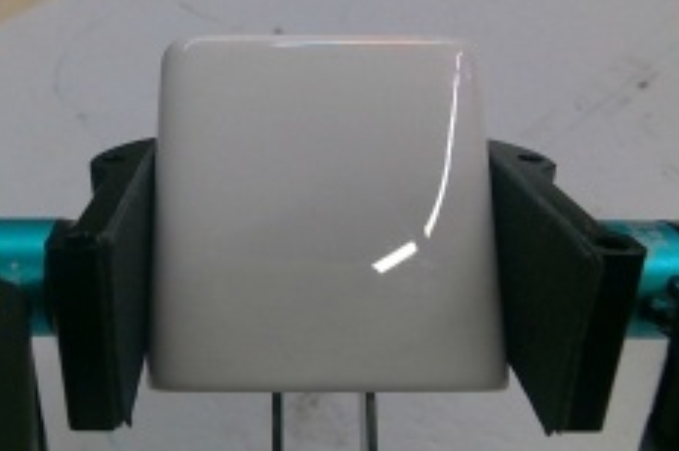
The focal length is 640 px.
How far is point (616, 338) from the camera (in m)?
0.072
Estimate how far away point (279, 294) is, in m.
0.090
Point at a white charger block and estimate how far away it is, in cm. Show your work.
Location: (329, 282)
Edges: (156, 213), (490, 213)
Apparent span = 490 − 156 = 334 px
Real span ≈ 4.9 cm
Distance from the camera = focal length × real span ÷ apparent span = 640 × 4.9 ÷ 334 = 9.4 cm
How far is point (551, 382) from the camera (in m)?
0.078
